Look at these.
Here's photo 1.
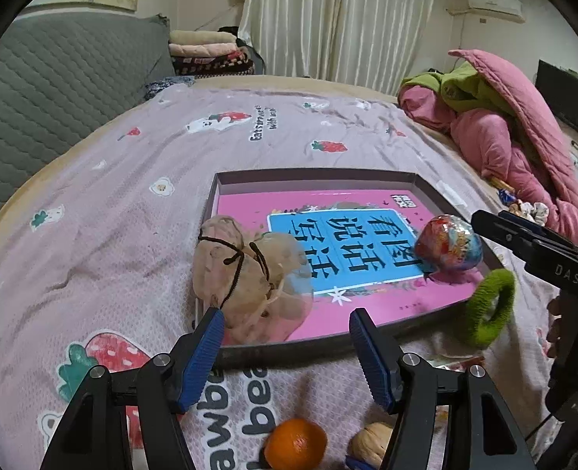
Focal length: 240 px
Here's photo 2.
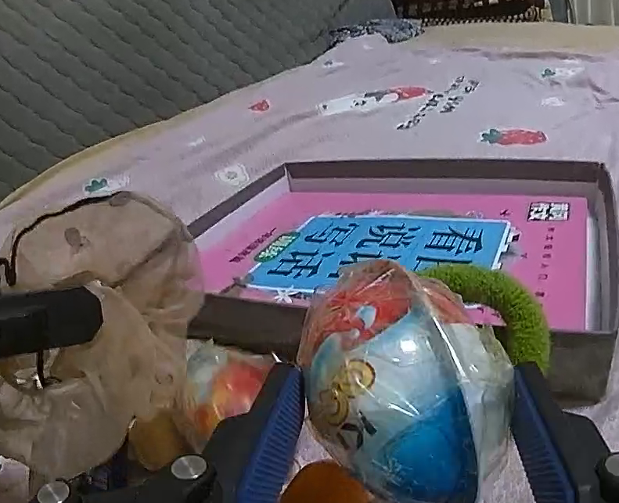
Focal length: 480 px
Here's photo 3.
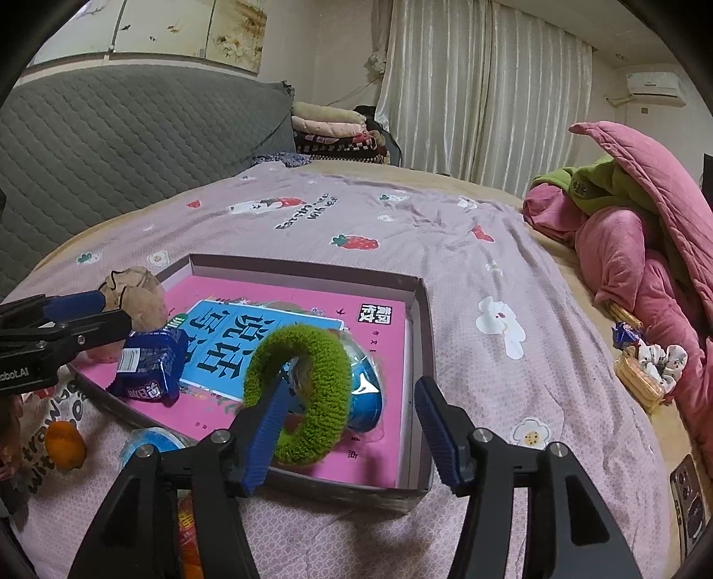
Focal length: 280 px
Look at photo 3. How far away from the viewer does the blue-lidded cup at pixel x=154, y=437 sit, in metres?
0.097m
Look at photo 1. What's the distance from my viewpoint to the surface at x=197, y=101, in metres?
0.647m
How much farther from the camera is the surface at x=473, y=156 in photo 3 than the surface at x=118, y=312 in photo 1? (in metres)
1.954m
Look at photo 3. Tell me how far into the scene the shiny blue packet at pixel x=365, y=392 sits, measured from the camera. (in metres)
0.135m
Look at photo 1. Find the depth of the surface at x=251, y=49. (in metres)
1.868m
